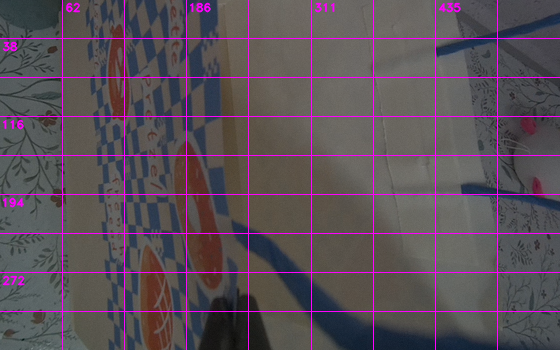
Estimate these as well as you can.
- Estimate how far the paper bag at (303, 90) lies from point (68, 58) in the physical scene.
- Estimated: 206mm.
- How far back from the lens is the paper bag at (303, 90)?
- I'd estimate 254mm.
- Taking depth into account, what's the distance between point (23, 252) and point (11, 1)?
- It's about 220mm.
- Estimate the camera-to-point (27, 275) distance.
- Somewhere near 307mm.
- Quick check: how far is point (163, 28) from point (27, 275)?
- Close to 316mm.
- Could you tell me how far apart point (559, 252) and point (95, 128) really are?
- Best guess: 846mm.
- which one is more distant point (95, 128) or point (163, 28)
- Looks like point (95, 128).
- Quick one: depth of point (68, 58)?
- Looks like 262mm.
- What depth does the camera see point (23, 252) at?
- Close to 305mm.
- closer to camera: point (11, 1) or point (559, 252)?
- Point (11, 1), it seems.
